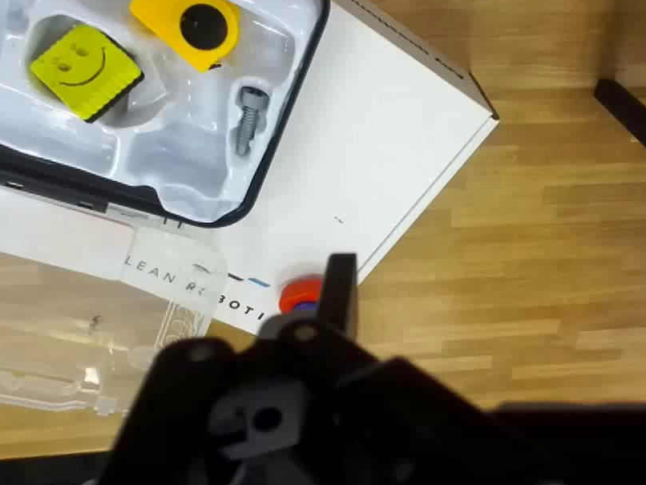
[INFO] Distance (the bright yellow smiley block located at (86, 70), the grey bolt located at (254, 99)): 112 millimeters
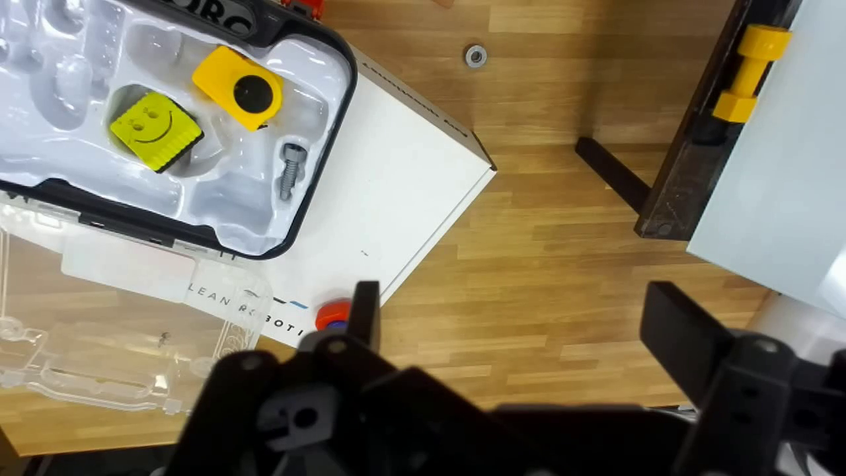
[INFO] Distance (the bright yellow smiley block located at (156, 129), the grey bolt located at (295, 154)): 112 millimeters
